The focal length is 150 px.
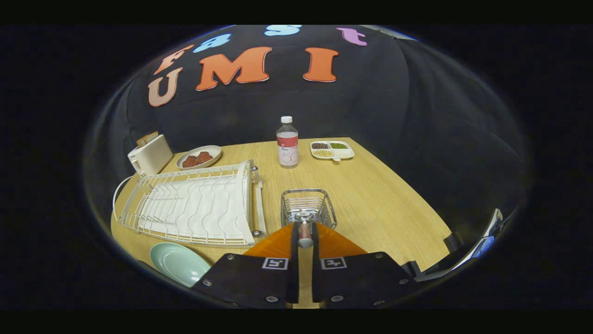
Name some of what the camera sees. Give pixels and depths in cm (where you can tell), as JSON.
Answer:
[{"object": "divided snack tray", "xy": [331, 150], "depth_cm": 55.5}, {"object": "white dish rack", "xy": [195, 206], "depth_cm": 31.6}, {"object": "wooden table", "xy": [380, 199], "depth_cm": 36.2}, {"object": "pale green plate", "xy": [178, 263]}, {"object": "water bottle", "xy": [287, 143]}, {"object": "wire basket", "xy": [307, 207]}]

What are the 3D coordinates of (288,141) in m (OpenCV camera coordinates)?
(-0.032, -0.098, 0.404)

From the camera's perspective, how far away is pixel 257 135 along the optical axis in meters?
0.707

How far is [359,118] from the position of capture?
2.335 feet

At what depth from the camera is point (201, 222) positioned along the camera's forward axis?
0.920 ft

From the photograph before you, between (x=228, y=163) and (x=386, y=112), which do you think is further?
(x=386, y=112)

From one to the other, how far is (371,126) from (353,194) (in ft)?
1.863

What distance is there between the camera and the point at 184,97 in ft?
1.596

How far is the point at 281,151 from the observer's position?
431 mm

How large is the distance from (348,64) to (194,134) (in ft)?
2.843

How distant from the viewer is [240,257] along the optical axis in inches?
2.93

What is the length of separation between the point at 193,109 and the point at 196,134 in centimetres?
15.7

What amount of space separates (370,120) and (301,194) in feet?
2.097

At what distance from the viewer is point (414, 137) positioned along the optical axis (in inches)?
25.70

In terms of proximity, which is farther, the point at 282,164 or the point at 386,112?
the point at 386,112

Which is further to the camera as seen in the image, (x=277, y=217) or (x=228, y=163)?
(x=228, y=163)

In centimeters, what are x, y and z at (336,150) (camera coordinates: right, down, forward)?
(13.5, -9.5, 55.2)

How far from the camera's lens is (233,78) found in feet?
1.623
